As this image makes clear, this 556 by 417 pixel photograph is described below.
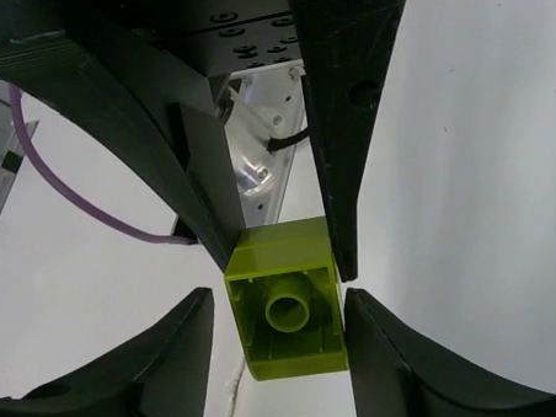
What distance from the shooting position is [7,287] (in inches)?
25.41

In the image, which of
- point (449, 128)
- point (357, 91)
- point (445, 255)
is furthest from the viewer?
point (449, 128)

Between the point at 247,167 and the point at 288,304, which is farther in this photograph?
the point at 247,167

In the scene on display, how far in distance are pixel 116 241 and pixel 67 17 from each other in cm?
49.6

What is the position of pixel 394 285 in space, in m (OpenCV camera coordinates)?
(0.089, 0.059, 0.367)

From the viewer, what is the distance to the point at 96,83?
10.4 centimetres

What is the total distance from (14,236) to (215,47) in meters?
0.657

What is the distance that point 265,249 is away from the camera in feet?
0.504

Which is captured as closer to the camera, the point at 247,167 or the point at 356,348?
the point at 356,348

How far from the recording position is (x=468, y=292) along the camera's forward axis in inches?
13.22

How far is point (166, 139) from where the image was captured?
12.5 centimetres

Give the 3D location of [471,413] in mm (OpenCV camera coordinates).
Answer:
(21, 22, 50)

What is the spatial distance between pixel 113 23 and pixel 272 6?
0.125 feet

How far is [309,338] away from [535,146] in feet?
0.927

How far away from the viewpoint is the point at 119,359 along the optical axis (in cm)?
9.1

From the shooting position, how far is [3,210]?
734 millimetres

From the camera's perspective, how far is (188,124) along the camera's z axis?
138mm

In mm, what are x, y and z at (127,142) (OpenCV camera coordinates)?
(-38, -17, 124)

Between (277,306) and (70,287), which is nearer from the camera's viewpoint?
(277,306)

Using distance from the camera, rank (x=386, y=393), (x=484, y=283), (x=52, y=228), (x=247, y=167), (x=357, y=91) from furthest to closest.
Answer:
(x=52, y=228), (x=247, y=167), (x=484, y=283), (x=357, y=91), (x=386, y=393)

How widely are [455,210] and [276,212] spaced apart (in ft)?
0.533

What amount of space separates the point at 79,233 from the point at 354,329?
0.547 metres

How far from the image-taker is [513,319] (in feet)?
1.027
